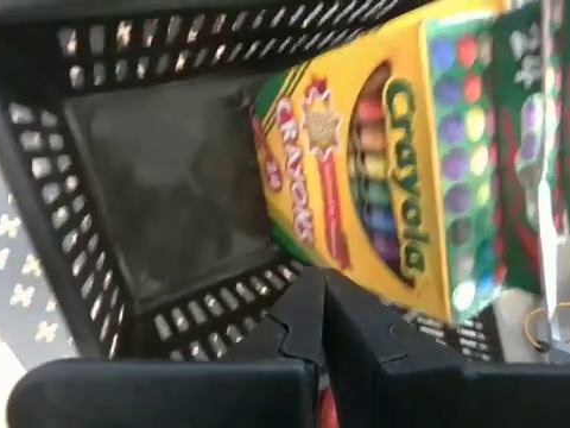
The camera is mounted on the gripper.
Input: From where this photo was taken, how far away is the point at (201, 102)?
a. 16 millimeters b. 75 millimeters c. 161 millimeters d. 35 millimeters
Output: c.
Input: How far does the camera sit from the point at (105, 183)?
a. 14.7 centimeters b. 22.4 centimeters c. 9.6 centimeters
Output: a.
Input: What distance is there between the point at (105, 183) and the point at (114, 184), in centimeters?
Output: 0.3 centimeters
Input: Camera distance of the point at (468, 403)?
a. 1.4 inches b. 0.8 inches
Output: a.
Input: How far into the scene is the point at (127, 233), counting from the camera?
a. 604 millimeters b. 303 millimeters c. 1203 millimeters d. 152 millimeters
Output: d.
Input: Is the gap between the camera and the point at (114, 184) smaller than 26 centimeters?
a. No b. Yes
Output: b.
